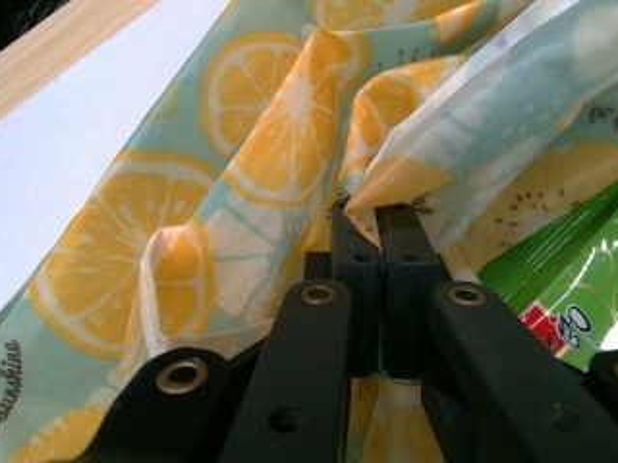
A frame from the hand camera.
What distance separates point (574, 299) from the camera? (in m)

0.086 metres from the camera.

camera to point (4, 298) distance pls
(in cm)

About 17.2 centimetres.

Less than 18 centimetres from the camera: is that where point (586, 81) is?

yes

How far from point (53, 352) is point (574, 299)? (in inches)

Looks like 4.7 inches.

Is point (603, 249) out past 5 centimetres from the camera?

yes

